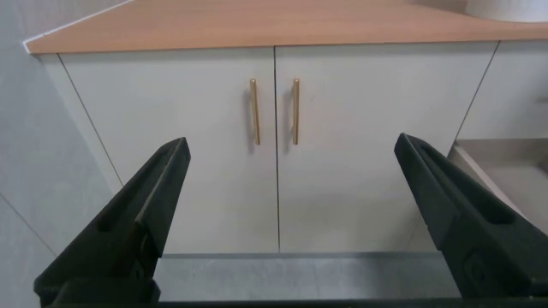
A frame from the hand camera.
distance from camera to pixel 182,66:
51.2 cm
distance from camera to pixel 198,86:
53.9 cm
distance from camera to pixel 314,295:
86.7 cm
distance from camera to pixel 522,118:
58.8 cm
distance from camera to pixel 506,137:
61.8 cm
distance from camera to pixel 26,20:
49.0 cm
